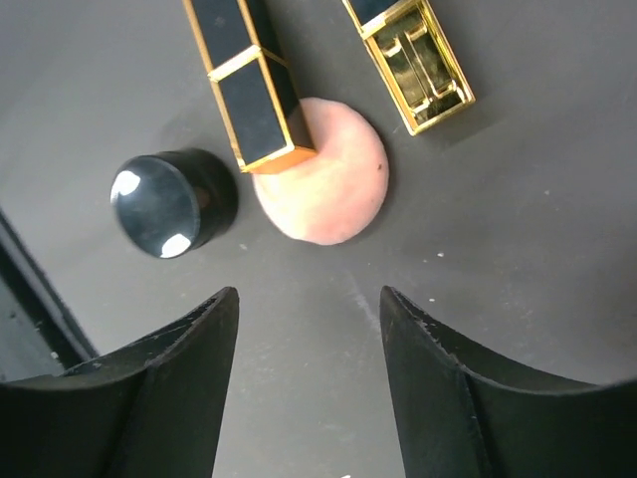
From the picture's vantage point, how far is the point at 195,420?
0.308ft

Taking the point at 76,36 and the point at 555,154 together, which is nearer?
the point at 555,154

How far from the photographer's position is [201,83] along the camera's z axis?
6.84 inches

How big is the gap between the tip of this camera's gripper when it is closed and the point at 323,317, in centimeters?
4.5

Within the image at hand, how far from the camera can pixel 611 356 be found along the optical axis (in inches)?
5.99

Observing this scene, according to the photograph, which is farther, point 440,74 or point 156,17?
point 156,17

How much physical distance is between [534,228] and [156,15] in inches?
7.20

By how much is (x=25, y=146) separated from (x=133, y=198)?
0.366 ft

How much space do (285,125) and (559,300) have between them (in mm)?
125

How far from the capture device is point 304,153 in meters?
0.14

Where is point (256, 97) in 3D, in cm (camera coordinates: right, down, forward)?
(-2.2, -5.1, 13.6)

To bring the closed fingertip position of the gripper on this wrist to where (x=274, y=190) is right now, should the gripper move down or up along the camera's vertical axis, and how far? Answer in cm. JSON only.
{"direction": "up", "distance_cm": 4.2}

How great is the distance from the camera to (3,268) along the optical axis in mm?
261

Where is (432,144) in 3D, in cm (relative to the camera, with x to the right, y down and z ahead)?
(4.4, -3.8, 15.0)

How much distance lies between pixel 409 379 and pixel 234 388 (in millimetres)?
150

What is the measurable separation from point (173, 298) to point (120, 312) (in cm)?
4.4

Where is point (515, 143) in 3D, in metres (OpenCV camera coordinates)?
(0.072, -0.036, 0.141)

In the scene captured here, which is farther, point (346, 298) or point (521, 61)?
point (346, 298)

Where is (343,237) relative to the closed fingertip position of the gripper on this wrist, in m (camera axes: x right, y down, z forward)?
(0.014, -0.022, 0.016)

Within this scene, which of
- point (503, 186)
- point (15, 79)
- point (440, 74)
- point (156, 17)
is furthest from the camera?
point (15, 79)

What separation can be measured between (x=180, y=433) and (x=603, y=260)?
0.499 feet

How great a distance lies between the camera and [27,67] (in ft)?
0.67

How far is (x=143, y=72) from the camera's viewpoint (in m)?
0.18

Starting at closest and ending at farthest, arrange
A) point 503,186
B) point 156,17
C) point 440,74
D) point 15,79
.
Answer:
point 440,74 < point 503,186 < point 156,17 < point 15,79

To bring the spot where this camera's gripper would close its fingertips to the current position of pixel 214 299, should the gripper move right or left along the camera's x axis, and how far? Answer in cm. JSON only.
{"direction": "left", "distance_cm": 3.0}

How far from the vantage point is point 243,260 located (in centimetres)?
19.6

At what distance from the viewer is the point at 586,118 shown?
5.18 inches
